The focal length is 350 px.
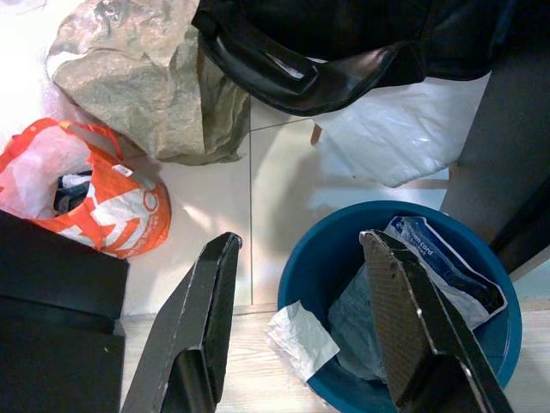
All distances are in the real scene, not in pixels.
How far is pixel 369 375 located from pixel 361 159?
409 millimetres

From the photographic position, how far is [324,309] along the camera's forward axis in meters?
0.702

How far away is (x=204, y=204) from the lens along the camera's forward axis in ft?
3.172

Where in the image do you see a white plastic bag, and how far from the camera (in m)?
(395, 128), 0.574 m

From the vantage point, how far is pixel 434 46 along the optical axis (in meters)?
0.402

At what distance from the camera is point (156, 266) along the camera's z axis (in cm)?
92.3

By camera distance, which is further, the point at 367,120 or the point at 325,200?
the point at 325,200

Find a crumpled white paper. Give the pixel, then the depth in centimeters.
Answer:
(301, 340), 49.5 centimeters

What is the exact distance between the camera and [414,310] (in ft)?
0.239

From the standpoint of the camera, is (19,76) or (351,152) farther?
(19,76)

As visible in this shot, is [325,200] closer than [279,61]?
No

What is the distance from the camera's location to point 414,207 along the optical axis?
514 millimetres

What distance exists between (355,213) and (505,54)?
0.272 metres

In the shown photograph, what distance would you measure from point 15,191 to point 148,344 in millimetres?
983

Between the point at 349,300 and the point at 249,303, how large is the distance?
0.245 m

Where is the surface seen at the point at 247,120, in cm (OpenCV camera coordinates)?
(-8.7, -25.6, 103.5)

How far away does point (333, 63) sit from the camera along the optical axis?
0.467 m

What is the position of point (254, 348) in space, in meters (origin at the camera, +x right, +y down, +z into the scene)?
(-0.047, 0.314, 0.766)

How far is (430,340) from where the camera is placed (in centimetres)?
6.6
